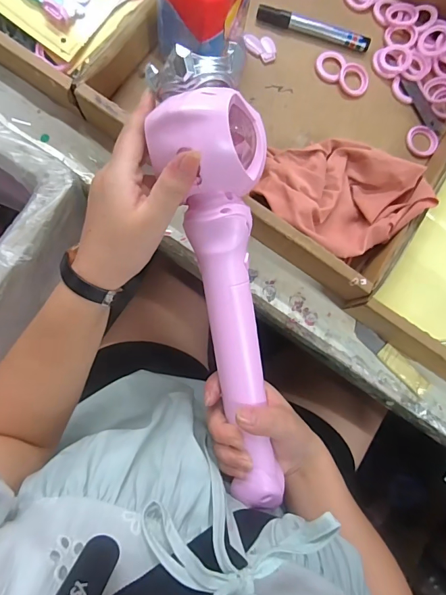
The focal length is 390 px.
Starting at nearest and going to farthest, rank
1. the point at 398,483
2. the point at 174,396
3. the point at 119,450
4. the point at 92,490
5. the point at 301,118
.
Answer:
the point at 92,490 < the point at 119,450 < the point at 174,396 < the point at 301,118 < the point at 398,483

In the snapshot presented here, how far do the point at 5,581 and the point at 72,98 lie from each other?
380mm

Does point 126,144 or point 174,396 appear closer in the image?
point 126,144

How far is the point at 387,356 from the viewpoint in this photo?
41.8 centimetres

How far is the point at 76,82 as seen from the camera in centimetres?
36.4

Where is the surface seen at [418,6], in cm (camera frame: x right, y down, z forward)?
(23.5, -34.9, 46.4)

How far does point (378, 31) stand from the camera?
467 millimetres

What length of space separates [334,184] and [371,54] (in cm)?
19.0

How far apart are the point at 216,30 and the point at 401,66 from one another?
23.4 cm

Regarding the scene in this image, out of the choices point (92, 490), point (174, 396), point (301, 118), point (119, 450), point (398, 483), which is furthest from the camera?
point (398, 483)

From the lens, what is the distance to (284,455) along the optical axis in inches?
13.44

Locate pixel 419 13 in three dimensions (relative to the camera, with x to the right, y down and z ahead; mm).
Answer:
(234, -338, 462)

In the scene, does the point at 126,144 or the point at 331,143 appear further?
the point at 331,143

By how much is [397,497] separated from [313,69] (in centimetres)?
84.3

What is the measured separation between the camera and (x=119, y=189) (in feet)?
0.859

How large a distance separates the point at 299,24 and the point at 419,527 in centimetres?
100.6

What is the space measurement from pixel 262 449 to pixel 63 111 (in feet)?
1.279

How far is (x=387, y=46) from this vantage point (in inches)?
18.22

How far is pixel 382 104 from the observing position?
1.496 ft

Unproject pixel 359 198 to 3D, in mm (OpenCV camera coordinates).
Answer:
(150, -109, 428)

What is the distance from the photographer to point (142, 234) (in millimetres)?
268

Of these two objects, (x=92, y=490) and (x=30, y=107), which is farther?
(x=30, y=107)

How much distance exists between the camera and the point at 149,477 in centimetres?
27.8
